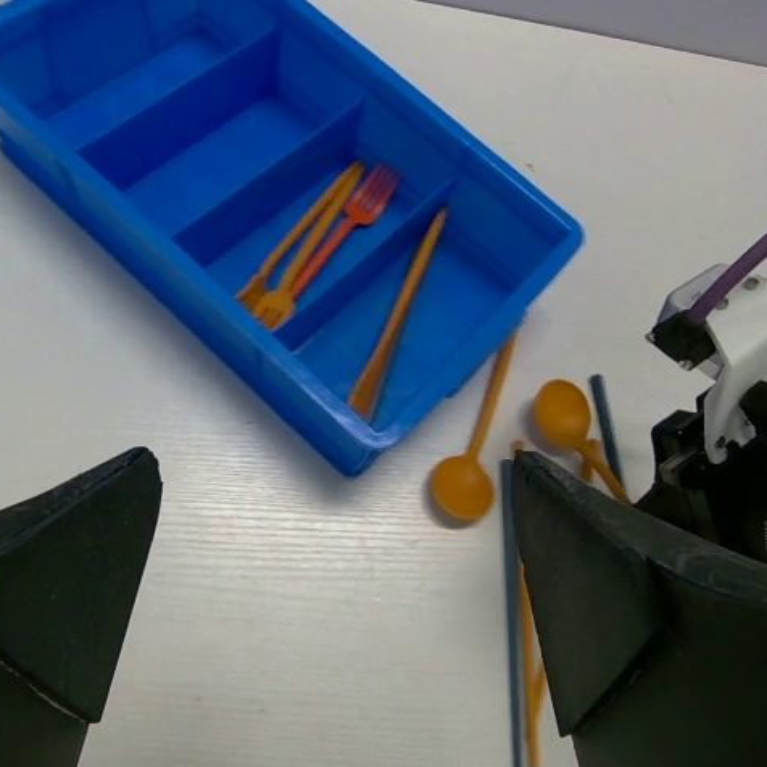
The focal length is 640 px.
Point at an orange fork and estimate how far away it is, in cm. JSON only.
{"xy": [369, 202], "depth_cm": 45.3}
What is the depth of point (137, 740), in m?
0.321
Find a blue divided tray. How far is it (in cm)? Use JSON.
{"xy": [186, 124], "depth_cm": 42.9}
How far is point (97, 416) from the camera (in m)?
0.377
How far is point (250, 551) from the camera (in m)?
0.364
